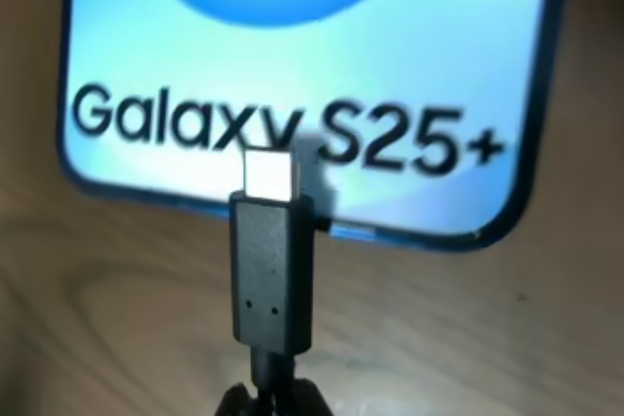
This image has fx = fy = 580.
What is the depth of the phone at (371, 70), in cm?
8.7
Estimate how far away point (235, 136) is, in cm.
8.6
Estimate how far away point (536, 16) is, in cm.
6.9
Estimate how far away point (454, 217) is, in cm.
7.4
